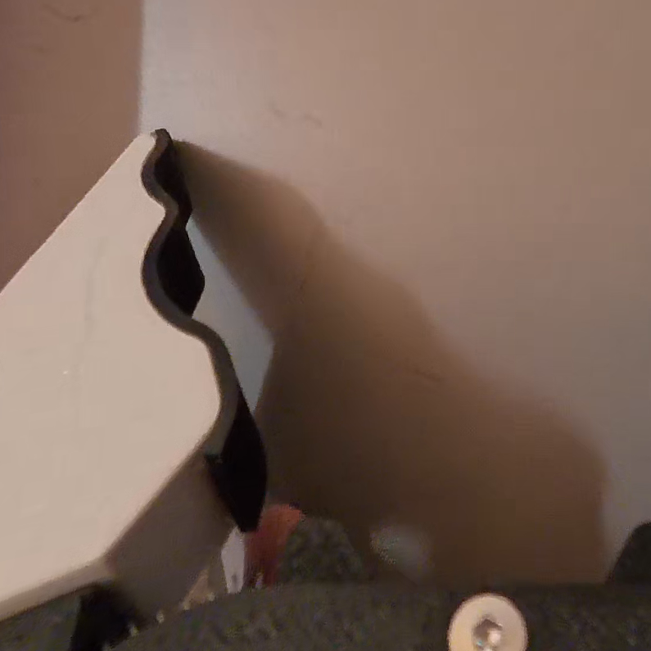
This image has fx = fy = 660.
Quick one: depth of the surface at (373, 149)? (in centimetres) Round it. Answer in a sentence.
The surface at (373, 149) is at a depth of 14 cm.
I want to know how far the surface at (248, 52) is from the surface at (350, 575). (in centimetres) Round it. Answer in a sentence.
Taking depth into account, the surface at (248, 52) and the surface at (350, 575) are 12 cm apart.
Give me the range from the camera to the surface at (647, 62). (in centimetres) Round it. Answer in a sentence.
Relative to the camera, the surface at (647, 62) sits at a depth of 12 cm.
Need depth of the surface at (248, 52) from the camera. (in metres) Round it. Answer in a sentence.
Looking through the camera, the surface at (248, 52) is about 0.15 m away.
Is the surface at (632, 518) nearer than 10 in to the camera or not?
yes
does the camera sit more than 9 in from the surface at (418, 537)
no
